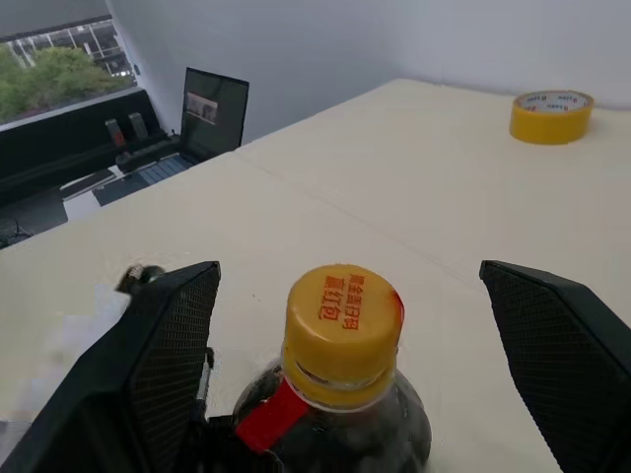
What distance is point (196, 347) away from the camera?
84 millimetres

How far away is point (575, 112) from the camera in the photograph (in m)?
0.48

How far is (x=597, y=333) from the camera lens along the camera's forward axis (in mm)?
65

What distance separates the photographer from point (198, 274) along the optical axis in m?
0.09

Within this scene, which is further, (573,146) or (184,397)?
(573,146)

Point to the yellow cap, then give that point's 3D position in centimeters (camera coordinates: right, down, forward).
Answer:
(342, 330), at (0.7, 1.9, 8.0)

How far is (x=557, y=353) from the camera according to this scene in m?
0.07

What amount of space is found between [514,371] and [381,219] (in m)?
0.35

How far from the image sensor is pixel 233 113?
885mm

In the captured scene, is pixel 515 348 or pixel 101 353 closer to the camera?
pixel 101 353

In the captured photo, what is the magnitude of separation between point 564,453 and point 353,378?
40 millimetres

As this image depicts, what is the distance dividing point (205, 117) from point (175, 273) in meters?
0.93

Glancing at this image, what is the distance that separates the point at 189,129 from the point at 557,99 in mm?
789

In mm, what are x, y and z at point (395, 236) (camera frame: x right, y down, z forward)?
(89, 0, 404)

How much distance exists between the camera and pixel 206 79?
91.6 centimetres

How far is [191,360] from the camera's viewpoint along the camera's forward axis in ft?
0.27

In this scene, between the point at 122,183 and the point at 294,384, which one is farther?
the point at 122,183

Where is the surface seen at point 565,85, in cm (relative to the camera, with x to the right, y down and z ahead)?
(39.2, -23.4, 58.7)
